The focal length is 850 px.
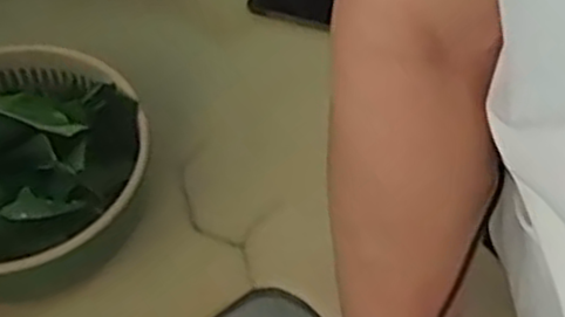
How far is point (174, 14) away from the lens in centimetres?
79.9

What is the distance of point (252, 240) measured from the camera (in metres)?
0.655

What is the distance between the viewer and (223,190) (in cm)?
68.1

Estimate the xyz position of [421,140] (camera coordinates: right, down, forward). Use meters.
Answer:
(0.069, -0.009, 0.420)

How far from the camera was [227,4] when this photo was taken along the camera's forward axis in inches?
31.59

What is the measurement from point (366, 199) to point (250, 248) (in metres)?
0.236

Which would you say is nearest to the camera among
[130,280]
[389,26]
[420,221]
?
[389,26]

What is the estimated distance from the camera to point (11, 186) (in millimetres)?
591

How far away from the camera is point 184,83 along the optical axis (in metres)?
0.745

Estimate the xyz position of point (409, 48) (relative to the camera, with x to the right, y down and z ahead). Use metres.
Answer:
(0.060, -0.052, 0.399)

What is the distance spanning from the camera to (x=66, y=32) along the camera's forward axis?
78.3cm

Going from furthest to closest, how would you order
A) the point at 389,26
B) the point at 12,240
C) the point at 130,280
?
the point at 130,280 → the point at 12,240 → the point at 389,26

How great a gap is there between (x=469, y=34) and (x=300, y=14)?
396mm

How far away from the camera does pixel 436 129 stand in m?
0.419

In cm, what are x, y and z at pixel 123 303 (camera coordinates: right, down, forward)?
(-11.6, 10.6, 62.3)

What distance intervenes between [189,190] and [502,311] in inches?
10.36

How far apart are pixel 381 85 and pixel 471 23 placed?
0.053m

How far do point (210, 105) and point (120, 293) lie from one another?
7.32 inches

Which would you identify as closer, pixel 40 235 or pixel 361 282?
pixel 361 282

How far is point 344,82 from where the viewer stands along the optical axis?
40.7 centimetres

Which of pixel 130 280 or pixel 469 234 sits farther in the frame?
pixel 130 280

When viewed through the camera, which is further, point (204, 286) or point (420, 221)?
point (204, 286)

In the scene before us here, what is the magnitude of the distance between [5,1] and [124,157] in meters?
0.272
